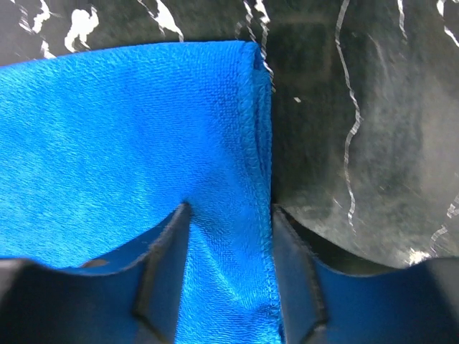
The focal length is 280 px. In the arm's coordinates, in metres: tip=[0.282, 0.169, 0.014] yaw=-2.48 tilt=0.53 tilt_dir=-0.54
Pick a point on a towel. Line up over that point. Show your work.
Towel: at (107, 142)
Spot straight below the gripper: (229, 211)
Gap right in the picture ≈ -0.060 m
Gap up in the picture ≈ 0.037 m
Picture right, in the arm's axes = (cos(yaw), sin(yaw)) = (cos(-2.48), sin(-2.48)) = (-0.789, -0.614)
Picture up, in the arm's axes = (-sin(yaw), cos(yaw)) = (0.614, -0.789)
Move = gap right × picture right + gap up × picture up = -0.060 × (-0.789, -0.614) + 0.037 × (0.614, -0.789) = (0.070, 0.008) m
Target = tip + move = (0.282, 0.169) + (0.070, 0.008) = (0.352, 0.177) m
Distance to move = √(0.070² + 0.008²) = 0.070 m
Lined up already (within 0.02 m)? 0.070 ≥ 0.02, so no
